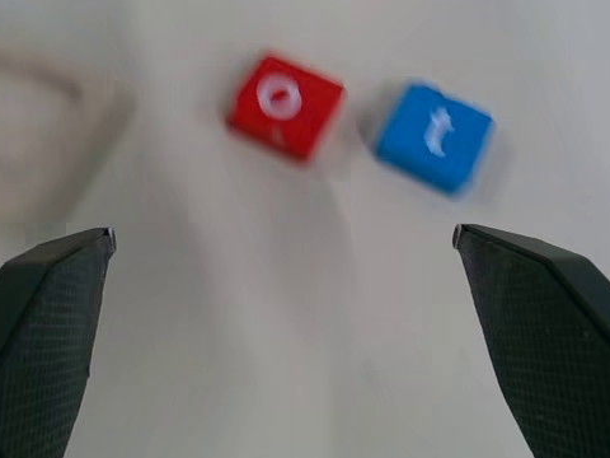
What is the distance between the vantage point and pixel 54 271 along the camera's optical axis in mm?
72

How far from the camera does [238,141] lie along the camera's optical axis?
0.177 meters

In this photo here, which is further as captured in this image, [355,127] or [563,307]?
[355,127]

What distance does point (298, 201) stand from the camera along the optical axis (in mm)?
173

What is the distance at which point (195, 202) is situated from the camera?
0.549 ft

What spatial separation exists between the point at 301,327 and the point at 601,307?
9.6 centimetres

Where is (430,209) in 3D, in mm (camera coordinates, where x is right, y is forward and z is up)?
(43, 176, 7)

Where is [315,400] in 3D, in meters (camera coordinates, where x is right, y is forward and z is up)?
(0.003, 0.147, -0.049)

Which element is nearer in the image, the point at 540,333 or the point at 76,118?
the point at 540,333

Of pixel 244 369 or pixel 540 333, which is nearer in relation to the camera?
pixel 540 333

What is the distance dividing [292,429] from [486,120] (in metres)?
0.122

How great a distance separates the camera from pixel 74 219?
159 mm

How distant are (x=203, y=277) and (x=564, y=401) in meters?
0.108

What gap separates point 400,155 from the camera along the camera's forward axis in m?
0.176

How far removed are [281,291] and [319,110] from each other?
0.066 meters

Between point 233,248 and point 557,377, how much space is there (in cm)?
10.7

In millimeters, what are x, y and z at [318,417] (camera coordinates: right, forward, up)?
(3, 145, -53)

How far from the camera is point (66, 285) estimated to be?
0.077 meters

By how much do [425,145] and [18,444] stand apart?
5.90 inches

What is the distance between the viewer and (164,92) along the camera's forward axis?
0.179 m

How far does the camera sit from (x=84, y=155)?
167 millimetres
